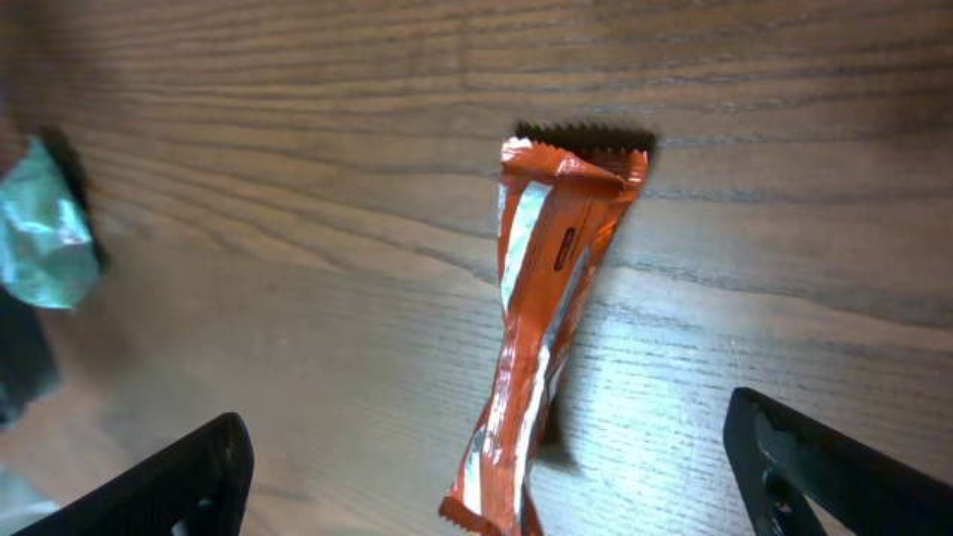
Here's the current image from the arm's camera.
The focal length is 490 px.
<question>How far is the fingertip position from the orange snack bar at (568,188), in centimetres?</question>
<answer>about 9 centimetres</answer>
